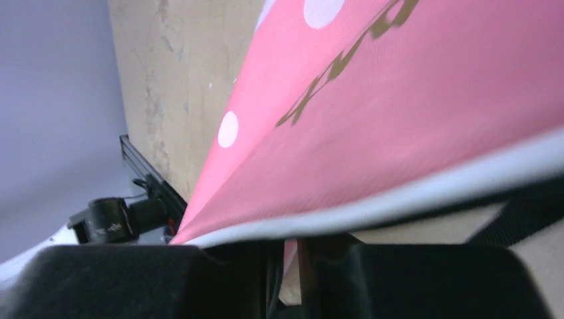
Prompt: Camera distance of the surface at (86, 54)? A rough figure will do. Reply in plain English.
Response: From the lens, the surface at (86, 54) is about 61 centimeters away.

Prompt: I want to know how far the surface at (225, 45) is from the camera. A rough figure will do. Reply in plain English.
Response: The z-distance from the camera to the surface at (225, 45) is 30 centimeters.

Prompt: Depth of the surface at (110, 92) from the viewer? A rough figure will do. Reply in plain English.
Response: From the lens, the surface at (110, 92) is about 68 centimeters away.

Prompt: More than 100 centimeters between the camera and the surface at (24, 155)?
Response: no

